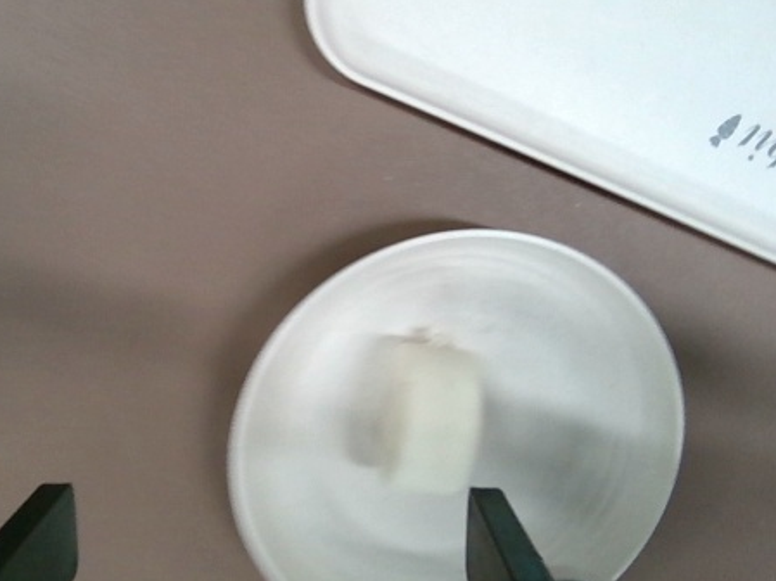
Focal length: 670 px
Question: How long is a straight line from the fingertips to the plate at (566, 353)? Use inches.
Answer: around 7.4 inches

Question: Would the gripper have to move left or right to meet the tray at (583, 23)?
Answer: right

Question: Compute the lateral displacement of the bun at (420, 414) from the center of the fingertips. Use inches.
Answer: right by 2.2 inches

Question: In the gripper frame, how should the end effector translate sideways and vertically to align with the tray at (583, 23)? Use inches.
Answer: right by 4.7 inches / up by 6.1 inches

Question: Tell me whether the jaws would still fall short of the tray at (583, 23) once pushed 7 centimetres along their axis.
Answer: yes

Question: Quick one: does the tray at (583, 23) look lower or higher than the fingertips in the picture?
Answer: higher

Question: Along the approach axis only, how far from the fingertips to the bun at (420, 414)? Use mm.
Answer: around 116 millimetres

